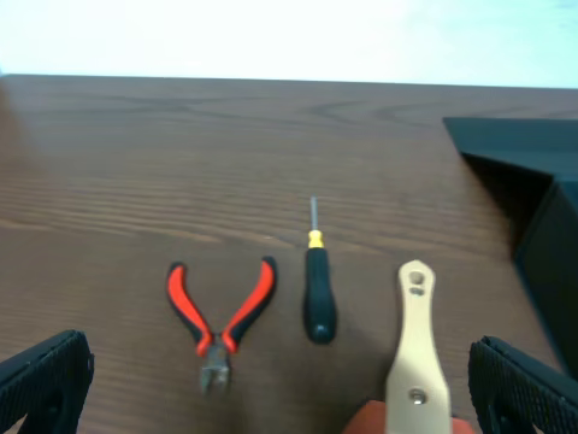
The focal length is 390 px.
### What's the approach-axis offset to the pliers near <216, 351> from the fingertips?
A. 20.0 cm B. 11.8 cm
B

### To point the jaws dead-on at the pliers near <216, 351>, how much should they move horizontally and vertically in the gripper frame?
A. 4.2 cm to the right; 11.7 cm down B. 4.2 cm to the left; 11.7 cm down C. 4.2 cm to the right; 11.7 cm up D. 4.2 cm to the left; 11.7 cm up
B

